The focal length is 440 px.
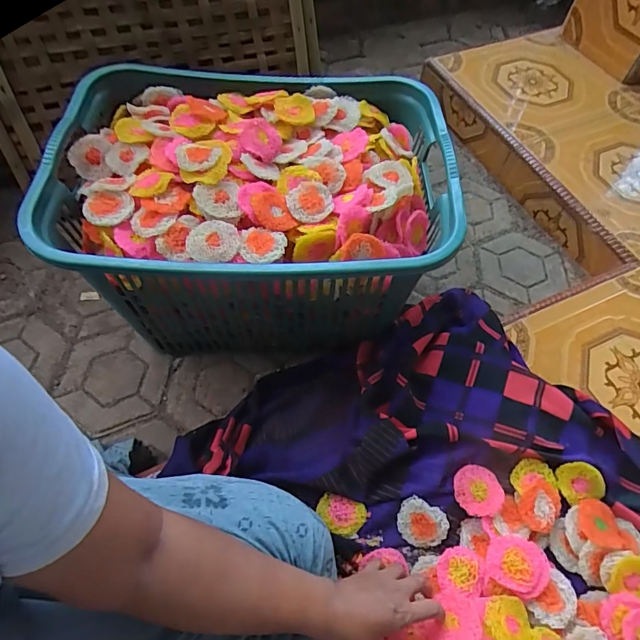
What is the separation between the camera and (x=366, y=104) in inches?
29.06

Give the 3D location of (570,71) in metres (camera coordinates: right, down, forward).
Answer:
(0.636, -0.632, 1.107)

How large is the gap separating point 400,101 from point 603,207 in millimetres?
502

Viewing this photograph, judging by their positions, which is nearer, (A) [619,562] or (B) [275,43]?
(A) [619,562]

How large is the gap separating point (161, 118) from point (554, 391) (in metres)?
0.740

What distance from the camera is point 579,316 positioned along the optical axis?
2.571 ft

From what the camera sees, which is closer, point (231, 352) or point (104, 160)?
point (104, 160)

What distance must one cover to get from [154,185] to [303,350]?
0.365 m

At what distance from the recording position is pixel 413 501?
0.600 m

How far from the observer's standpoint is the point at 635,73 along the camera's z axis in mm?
1073

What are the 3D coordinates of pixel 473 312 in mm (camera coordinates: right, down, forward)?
(268, -13, 760)

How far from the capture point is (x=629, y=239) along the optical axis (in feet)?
2.870

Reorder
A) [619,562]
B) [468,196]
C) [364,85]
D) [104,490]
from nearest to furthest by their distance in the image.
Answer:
[104,490] < [619,562] < [364,85] < [468,196]

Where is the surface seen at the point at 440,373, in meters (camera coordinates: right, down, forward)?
(0.191, 0.086, 0.697)

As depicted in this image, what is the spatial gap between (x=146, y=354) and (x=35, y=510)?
1.869ft

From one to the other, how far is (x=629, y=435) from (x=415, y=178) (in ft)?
1.687

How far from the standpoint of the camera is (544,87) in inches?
42.92

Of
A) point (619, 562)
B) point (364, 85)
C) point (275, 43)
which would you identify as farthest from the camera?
point (275, 43)

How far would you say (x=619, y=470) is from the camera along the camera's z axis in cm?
63.2

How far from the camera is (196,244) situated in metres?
0.565

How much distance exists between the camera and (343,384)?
69.0 centimetres

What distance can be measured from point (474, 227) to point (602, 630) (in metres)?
0.752

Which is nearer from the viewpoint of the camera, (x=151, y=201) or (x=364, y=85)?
(x=151, y=201)
